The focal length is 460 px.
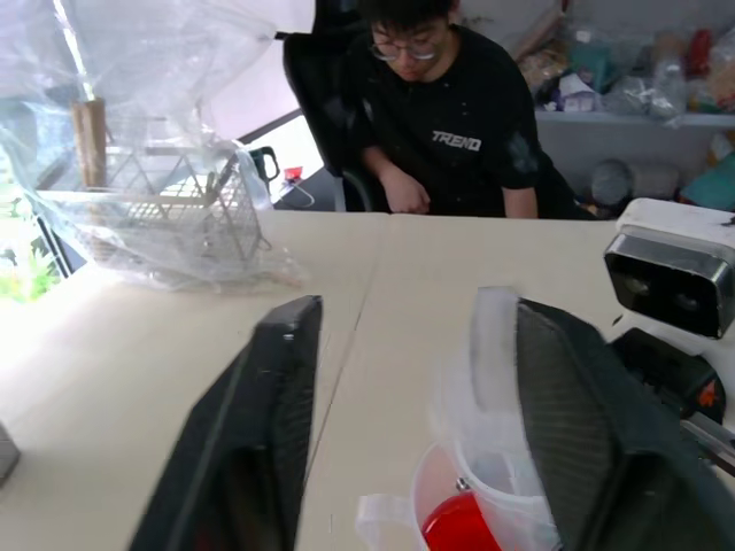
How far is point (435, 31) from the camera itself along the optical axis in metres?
0.811

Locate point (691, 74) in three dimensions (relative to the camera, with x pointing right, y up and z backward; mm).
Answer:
(930, 590, -1292)

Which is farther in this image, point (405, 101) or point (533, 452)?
point (405, 101)

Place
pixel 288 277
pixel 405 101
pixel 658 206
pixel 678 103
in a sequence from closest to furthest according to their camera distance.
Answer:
pixel 658 206
pixel 288 277
pixel 405 101
pixel 678 103

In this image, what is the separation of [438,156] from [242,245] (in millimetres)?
582

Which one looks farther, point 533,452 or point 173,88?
point 173,88

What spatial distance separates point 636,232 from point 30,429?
45.3cm

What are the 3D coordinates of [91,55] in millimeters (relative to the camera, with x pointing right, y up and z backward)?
(-252, 203, -406)

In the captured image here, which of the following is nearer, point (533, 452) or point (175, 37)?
point (533, 452)

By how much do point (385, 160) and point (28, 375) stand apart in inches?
30.51

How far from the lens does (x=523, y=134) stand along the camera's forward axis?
3.060 ft

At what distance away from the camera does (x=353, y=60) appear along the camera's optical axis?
99.2 cm

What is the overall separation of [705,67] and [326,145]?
1.119 m

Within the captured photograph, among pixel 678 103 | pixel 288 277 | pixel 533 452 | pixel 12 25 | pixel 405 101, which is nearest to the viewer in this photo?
pixel 533 452

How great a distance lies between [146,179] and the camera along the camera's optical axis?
17.50 inches

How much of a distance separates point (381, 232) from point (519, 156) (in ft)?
1.474

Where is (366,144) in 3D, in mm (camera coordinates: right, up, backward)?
(-5, 306, -1035)

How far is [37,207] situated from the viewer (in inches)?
18.77

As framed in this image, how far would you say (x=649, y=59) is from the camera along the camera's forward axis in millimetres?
1313

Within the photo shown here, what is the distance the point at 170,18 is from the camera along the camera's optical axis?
405mm

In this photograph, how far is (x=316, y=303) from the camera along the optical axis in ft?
0.330

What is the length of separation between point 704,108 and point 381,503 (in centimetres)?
151.4

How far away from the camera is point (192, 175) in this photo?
1.444 ft
